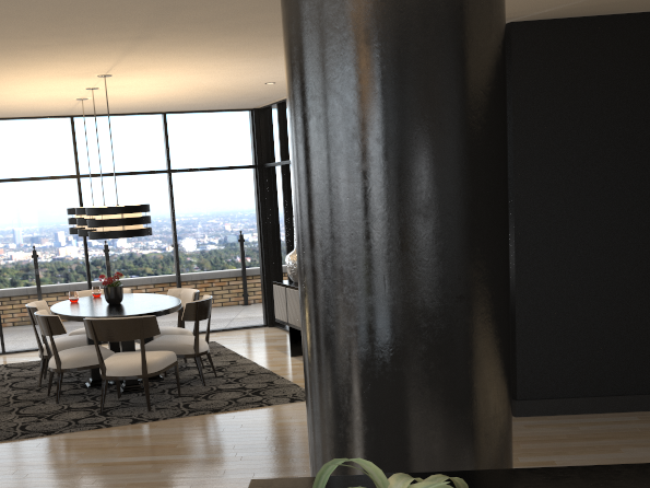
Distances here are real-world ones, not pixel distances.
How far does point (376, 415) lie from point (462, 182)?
0.80 m

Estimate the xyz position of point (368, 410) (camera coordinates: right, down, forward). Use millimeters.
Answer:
(144, 541, 3112)

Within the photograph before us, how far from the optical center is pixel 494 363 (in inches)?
132

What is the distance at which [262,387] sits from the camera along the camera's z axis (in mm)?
8497

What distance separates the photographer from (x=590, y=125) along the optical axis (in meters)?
6.85

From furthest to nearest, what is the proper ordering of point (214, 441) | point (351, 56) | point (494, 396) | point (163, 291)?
point (163, 291)
point (214, 441)
point (494, 396)
point (351, 56)

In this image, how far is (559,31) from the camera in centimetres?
683

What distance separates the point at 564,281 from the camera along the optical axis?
6919 mm

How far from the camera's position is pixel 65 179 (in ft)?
38.4

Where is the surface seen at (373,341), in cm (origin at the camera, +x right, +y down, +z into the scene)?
(16, 31, 310)

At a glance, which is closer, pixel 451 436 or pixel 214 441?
pixel 451 436

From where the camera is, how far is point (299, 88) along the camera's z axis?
10.3ft

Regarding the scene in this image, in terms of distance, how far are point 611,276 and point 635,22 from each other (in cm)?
169

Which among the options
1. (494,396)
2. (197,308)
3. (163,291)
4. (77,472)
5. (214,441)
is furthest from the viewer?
(163,291)

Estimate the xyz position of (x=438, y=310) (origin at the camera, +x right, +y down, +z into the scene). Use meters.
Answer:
(0.37, 0.22, 3.16)

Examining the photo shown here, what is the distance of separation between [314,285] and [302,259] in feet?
0.34

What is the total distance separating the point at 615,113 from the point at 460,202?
4022mm

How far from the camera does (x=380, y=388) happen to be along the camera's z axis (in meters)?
3.11

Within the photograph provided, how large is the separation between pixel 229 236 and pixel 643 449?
24.0 ft

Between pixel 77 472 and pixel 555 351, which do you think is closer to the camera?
pixel 77 472

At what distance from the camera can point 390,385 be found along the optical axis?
3109 mm

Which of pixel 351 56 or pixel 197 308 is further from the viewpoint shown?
pixel 197 308

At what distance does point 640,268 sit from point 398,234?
4292 mm
